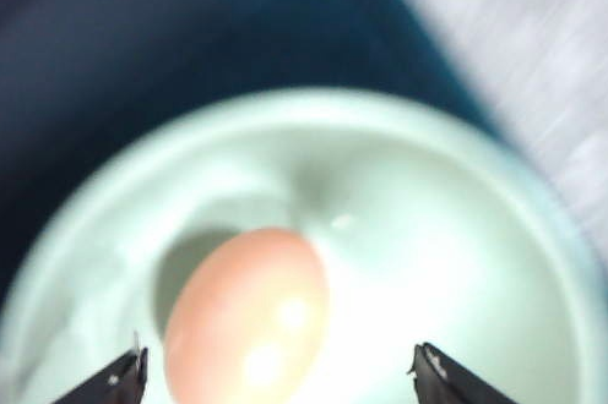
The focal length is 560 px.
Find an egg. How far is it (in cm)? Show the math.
Pixel: (244, 333)
Opposite edges: (180, 293), (311, 364)
Span in pixels = √((311 - 180)² + (364 - 293)²) = 149 px
Real span ≈ 4.3 cm
Depth = focal length · real span / span in pixels = 560 · 4.3 / 149 = 16.2 cm
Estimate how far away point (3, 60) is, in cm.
16.6
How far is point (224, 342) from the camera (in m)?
0.15
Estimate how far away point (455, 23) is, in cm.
18.0
